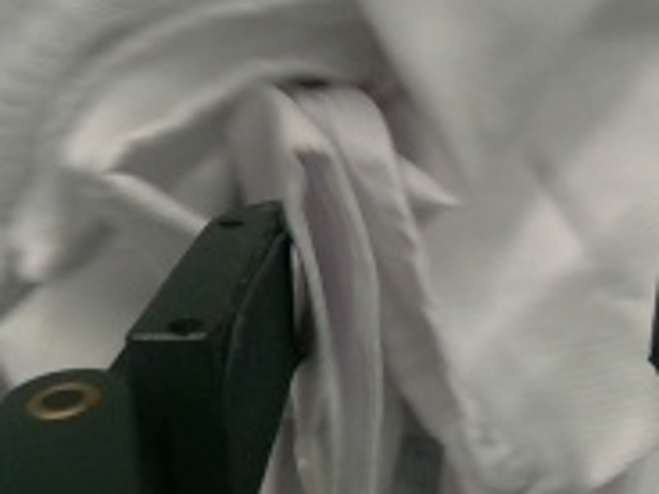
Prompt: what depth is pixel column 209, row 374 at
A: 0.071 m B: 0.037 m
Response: A

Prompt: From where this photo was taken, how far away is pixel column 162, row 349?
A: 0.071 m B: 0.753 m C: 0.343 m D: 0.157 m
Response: A

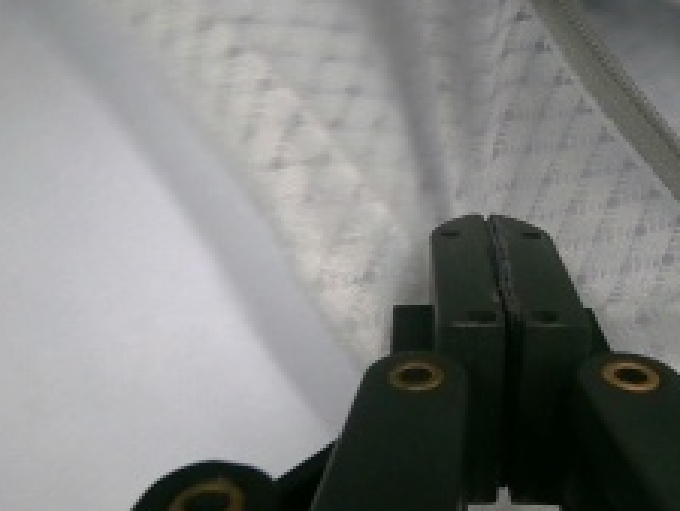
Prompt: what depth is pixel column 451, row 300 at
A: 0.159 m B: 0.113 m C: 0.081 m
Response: C

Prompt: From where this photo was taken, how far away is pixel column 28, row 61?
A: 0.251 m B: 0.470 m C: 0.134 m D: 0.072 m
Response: C

